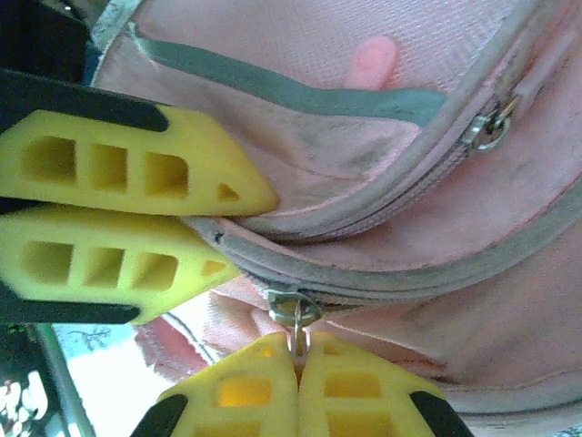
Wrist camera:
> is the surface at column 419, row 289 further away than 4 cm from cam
yes
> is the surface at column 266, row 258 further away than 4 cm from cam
yes
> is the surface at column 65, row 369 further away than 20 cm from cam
yes
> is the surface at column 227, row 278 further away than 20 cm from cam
no
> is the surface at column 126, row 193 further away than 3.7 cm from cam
yes
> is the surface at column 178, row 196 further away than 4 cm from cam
yes
